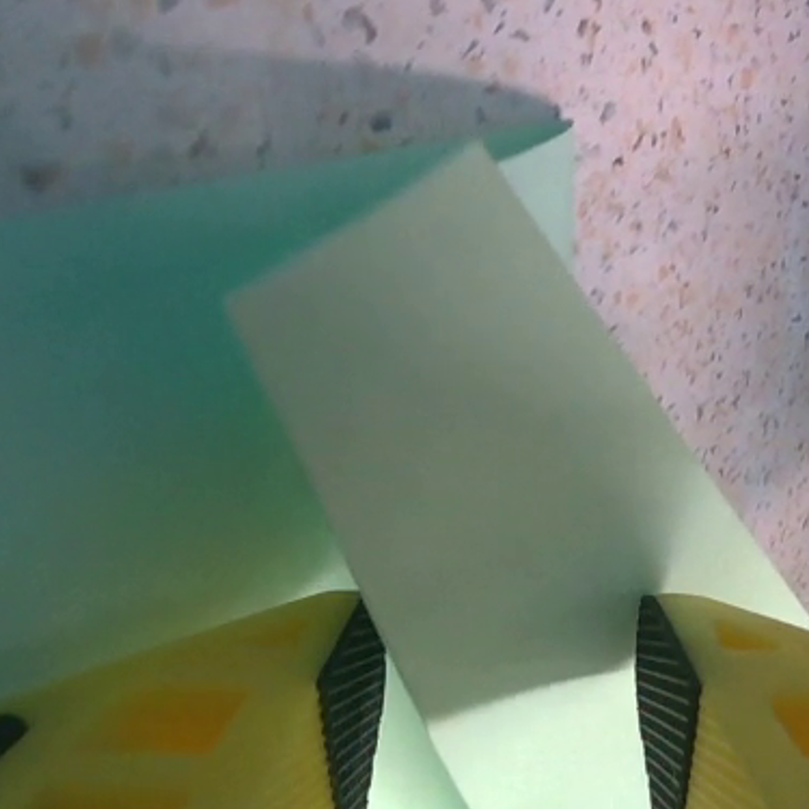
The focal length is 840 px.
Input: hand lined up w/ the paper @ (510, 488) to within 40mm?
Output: yep
